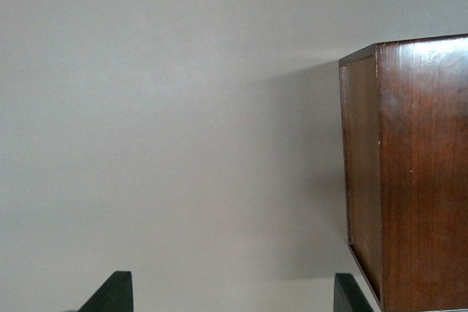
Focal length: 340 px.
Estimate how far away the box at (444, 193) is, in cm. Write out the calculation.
Physical size ~ 33.7 cm
Opposite edges: (436, 38), (450, 308)
Apparent size = sqrt((450 - 436)**2 + (308 - 38)**2) = 270 px
Depth = focal length * physical size / apparent size = 340 * 33.7 / 270 = 42.4 cm
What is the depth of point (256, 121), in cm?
61.6
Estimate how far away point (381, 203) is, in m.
0.418
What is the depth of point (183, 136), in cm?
62.8
